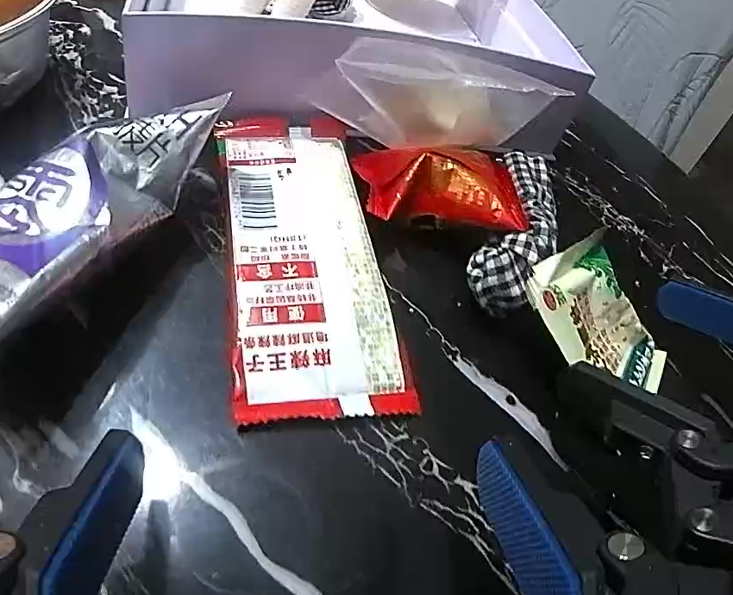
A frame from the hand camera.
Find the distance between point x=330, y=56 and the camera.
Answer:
0.205 m
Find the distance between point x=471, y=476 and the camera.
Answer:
0.165 m
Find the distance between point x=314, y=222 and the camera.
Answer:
0.194 m
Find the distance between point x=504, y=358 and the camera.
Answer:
0.194 m
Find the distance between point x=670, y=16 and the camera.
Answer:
0.463 m
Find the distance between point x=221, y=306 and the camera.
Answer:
0.176 m
